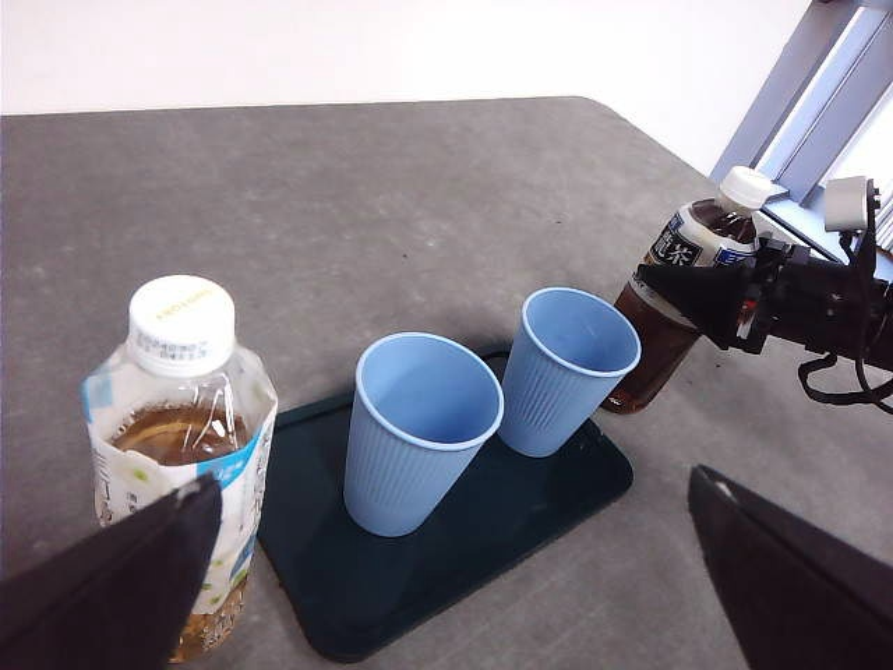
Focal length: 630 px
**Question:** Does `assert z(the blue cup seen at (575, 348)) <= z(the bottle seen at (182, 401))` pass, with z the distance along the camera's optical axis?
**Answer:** No.

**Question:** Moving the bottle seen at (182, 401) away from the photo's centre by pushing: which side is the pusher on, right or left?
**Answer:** Right.

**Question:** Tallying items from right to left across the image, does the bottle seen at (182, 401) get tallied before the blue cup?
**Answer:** No.

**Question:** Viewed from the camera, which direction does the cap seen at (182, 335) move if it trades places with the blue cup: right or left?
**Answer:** Right.

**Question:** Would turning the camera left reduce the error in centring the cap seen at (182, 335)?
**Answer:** Yes.

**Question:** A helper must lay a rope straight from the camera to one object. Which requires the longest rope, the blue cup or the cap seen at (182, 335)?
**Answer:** The blue cup.

